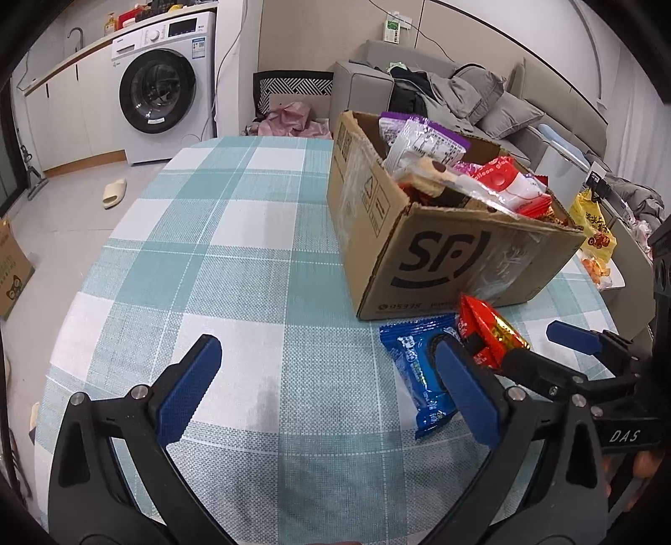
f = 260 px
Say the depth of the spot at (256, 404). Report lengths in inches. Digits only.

6.6

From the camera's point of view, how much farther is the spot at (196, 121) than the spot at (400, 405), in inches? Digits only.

45.7

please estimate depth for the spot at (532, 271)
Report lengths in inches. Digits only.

7.8

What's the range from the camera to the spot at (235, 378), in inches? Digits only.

7.1

